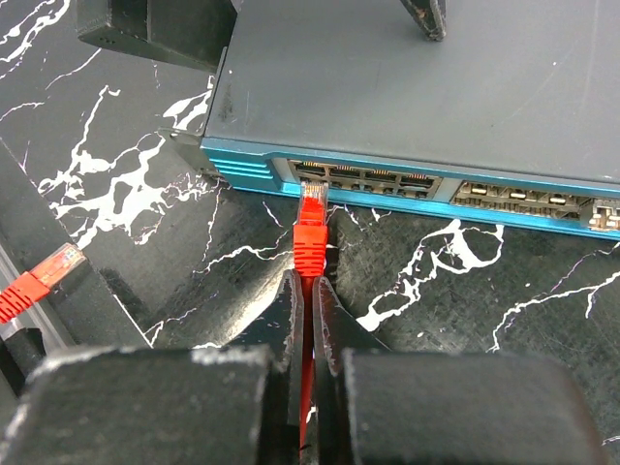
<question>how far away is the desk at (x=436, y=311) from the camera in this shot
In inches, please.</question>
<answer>~6.3 in.</answer>
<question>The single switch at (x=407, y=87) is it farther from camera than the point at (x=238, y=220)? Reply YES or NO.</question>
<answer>NO.</answer>
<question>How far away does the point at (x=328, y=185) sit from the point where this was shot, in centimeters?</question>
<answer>~16.3 cm.</answer>
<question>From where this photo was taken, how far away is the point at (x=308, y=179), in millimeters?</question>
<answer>~160 mm.</answer>
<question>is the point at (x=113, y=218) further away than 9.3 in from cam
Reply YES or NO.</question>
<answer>NO.</answer>
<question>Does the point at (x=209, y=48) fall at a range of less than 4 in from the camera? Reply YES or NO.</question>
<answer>NO.</answer>
